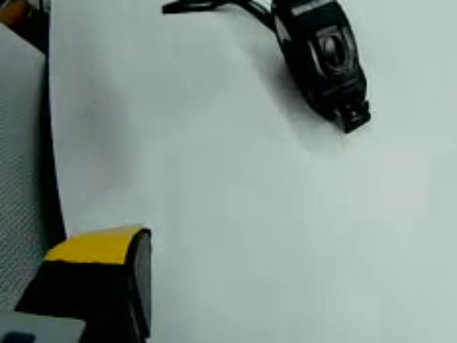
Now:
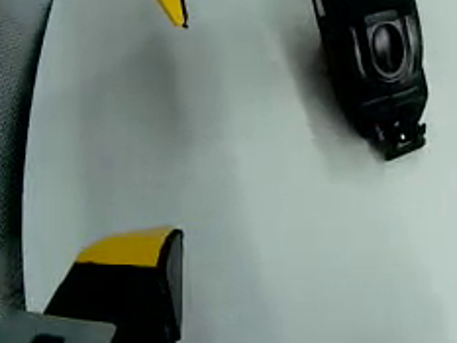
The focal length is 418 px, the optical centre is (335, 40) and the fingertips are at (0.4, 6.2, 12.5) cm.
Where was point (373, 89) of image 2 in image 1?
[328, 82]
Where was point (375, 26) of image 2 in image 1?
[324, 37]
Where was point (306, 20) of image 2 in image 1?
[270, 48]
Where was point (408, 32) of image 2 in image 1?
[346, 39]
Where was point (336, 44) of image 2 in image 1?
[297, 58]
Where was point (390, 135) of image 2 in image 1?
[345, 114]
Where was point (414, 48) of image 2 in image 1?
[352, 50]
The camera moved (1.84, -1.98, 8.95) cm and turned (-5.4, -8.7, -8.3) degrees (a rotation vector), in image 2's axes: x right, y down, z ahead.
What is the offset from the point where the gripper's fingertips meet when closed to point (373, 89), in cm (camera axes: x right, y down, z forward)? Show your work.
Match in image 1: (328, 82)
Lens distortion: small
With the camera's turn undone = (328, 82) rotated by (5.4, 8.7, 8.3) degrees = (388, 46)
Parallax in y = 46 − 89 = -43 px
Pixels from centre = 46 − 40 = 6 px
Depth = (focal length × move down − pixels from centre × move ahead) ÷ parallax = (418 × (-1.98) − 6 × 8.95) ÷ (-43) = (-827.64 − 53.7) ÷ (-43) = -881.34 ÷ (-43) = 20.5 cm
Right of the camera = (x − centre x) × depth ÷ focal length = (373 − 335) × 20.5 ÷ 418 = 1.9 cm
Down from the camera = (y − centre y) × depth ÷ focal length = (89 − 40) × 20.5 ÷ 418 = 2.4 cm
From the fingertips = (right, down, depth) − fingertips = (1.9, 2.4, 20.5) − (0.4, 6.2, 12.5) = (1.5, -3.8, 8.0) cm
Between the fingers? no
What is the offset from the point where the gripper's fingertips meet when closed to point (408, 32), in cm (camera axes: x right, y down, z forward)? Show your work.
Match in image 1: (346, 39)
Lens distortion: small
With the camera's turn undone = (346, 39) rotated by (5.4, 8.7, 8.3) degrees = (413, 6)
Parallax in y = 6 − 32 = -26 px
Pixels from centre = 6 − 40 = -34 px
Depth = (focal length × move down − pixels from centre × move ahead) ÷ parallax = (418 × (-1.98) − (-34) × 8.95) ÷ (-26) = (-827.64 − (-304.3)) ÷ (-26) = -523.34 ÷ (-26) = 20.1 cm
Right of the camera = (x − centre x) × depth ÷ focal length = (408 − 335) × 20.1 ÷ 418 = 3.5 cm
Down from the camera = (y − centre y) × depth ÷ focal length = (32 − 40) × 20.1 ÷ 418 = -0.4 cm
From the fingertips = (right, down, depth) − fingertips = (3.5, -0.4, 20.1) − (0.4, 6.2, 12.5) = (3.1, -6.6, 7.6) cm
Between the fingers? no
